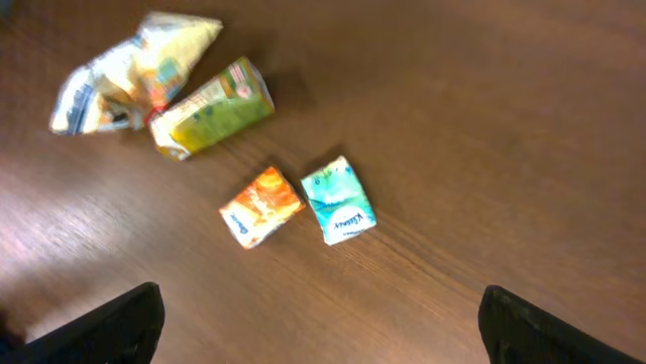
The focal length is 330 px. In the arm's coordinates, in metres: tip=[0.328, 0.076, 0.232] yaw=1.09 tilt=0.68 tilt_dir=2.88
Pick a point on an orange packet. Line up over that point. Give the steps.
Orange packet: at (260, 208)
Where the gripper would land: (362, 270)
Offset right in the image ≈ -0.098 m
Offset up in the image ≈ 0.060 m
Image right, in the arm's axes = (cos(yaw), sin(yaw)) = (cos(1.09), sin(1.09)) = (0.462, 0.887)
Image up, in the arm's axes = (-sin(yaw), cos(yaw)) = (-0.887, 0.462)
Move = offset right · image right + offset up · image up = -0.098 · (0.462, 0.887) + 0.060 · (-0.887, 0.462) = (-0.098, -0.059) m
Target = tip + move = (0.328, 0.076) + (-0.098, -0.059) = (0.230, 0.017) m
Distance to move = √((-0.098)² + (-0.059)²) = 0.114 m
Lined up already (within 0.02 m)? 0.114 ≥ 0.02, so no
